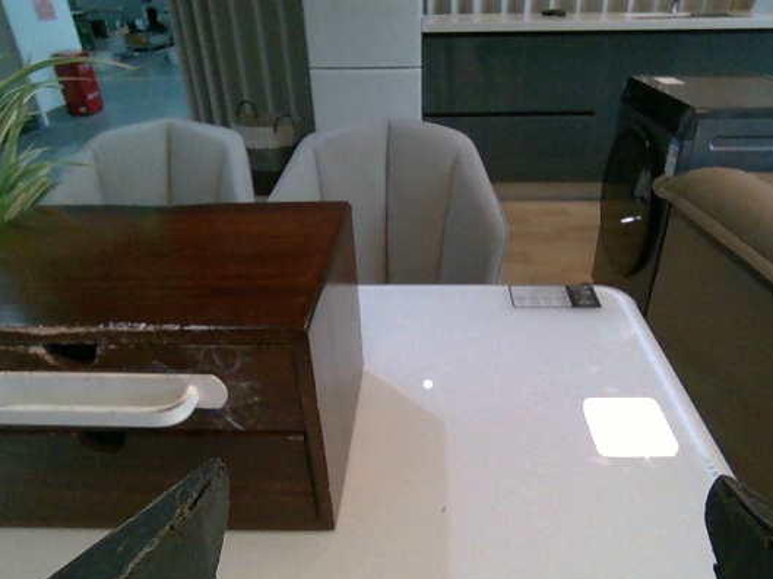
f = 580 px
### With respect to the gripper, is the handle located on the left or on the right?
left

### how far do I still have to push forward to be even with the handle
Measure in inches. Leave out the unit.
10.9

